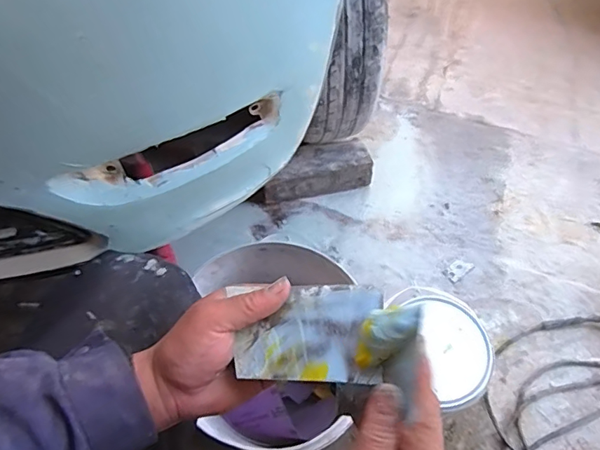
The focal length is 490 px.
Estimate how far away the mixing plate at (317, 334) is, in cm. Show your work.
Edges: (233, 364), (381, 370)
True size ≈ 11.7 cm
Size in pixels = √((381 - 233)² + (370 - 364)²) = 148 px
Distance = focal length × true size / size in pixels = 490 × 11.7 / 148 = 38.7 cm
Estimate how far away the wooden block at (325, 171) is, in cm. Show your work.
Edges: (264, 187), (372, 169)
True size ≈ 22.1 cm
Size in pixels = √((372 - 264)² + (187 - 169)²) = 109 px
Distance = focal length × true size / size in pixels = 490 × 22.1 / 109 = 99.3 cm
